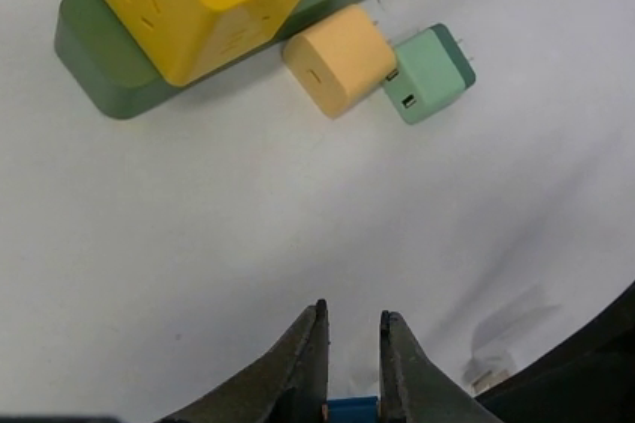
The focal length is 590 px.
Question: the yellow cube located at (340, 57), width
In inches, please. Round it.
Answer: I'd estimate 2 inches.

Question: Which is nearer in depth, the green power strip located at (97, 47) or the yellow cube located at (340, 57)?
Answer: That's the green power strip.

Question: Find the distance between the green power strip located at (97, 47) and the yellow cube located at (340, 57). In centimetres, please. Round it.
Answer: 11 centimetres or so.

